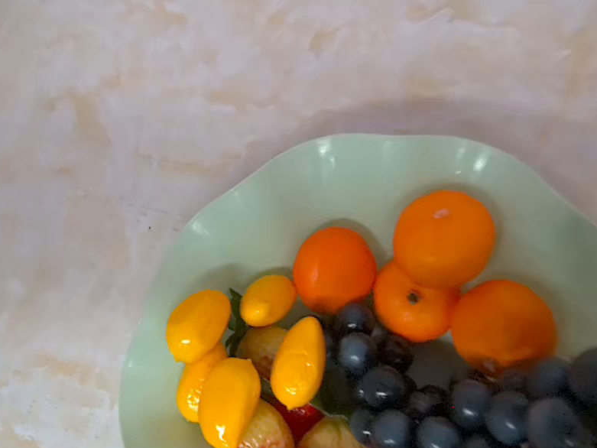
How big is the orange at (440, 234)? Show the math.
Real span ~ 4.1 cm
Edge pixels: (410, 204), (479, 273)
Span in the image = sqrt((479 - 410)**2 + (273 - 204)**2) = 98 px
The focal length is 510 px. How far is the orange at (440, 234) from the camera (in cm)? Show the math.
Depth = focal length * real span / span in the image = 510 * 4.1 / 98 = 21.3 cm
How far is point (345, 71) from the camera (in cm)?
32.7
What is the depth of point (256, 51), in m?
0.351
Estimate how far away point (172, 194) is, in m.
0.343
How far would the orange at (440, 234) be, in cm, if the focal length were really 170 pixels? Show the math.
Depth = focal length * real span / span in the image = 170 * 4.1 / 98 = 7.1 cm
